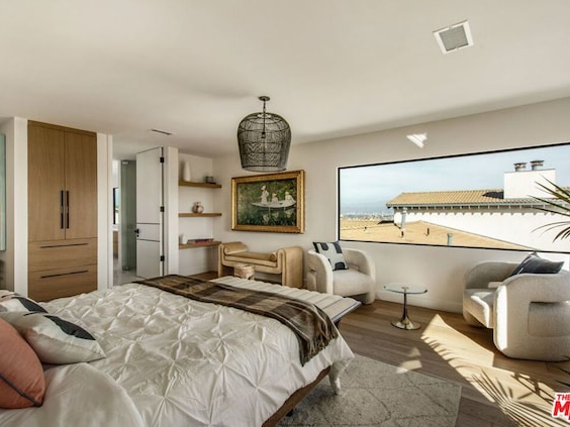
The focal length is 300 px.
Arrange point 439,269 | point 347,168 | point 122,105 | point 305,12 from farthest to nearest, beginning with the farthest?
point 347,168 > point 439,269 > point 122,105 > point 305,12

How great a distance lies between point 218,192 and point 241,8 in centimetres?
491

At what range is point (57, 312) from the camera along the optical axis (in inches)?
76.4

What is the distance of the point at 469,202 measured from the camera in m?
4.01

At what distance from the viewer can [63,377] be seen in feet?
3.67

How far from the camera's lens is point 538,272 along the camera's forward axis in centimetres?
287

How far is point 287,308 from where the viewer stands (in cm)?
203

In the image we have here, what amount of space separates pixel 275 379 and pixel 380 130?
3847 millimetres

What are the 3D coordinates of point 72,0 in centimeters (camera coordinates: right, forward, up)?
(-121, 166, 122)

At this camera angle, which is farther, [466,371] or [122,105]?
[122,105]

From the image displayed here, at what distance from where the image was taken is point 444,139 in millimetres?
3952

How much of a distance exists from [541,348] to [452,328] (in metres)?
0.80

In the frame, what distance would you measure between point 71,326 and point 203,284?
1314 millimetres

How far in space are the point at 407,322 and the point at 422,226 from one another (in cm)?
147

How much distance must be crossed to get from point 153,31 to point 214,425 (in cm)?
229

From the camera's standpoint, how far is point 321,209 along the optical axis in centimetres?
498

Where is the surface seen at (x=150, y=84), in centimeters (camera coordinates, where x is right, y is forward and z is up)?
(-126, 274, 121)

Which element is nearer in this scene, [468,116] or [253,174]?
[468,116]

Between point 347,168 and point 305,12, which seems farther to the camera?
point 347,168

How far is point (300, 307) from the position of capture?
2.06 metres

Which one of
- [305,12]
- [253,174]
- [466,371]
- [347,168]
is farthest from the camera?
[253,174]

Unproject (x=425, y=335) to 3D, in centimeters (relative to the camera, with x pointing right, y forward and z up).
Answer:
(148, 316, -128)

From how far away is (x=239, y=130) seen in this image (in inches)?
115
